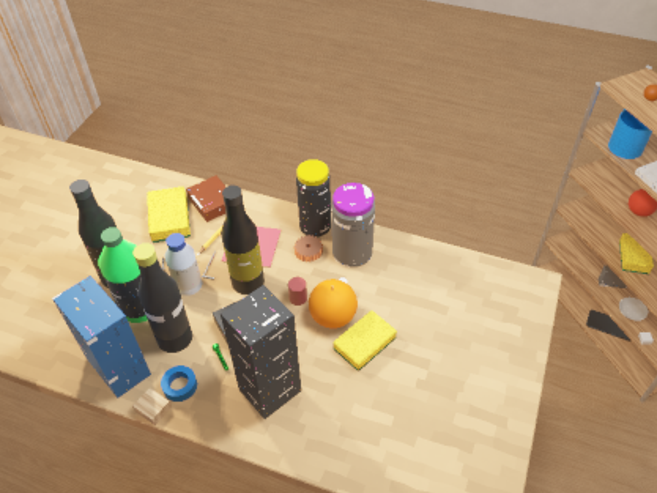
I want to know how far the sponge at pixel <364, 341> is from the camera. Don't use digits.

One hundred nine centimetres.

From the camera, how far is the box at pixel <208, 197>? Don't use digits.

One hundred thirty centimetres.

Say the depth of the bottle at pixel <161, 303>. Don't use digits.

One hundred centimetres.

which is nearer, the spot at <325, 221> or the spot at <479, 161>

The spot at <325, 221>.

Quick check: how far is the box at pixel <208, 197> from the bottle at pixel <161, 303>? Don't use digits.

Thirty-five centimetres.

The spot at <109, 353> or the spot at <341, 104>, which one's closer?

The spot at <109, 353>.

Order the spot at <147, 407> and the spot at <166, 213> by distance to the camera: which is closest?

The spot at <147, 407>.

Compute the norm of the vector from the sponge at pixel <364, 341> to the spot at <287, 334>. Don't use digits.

Twenty-one centimetres.

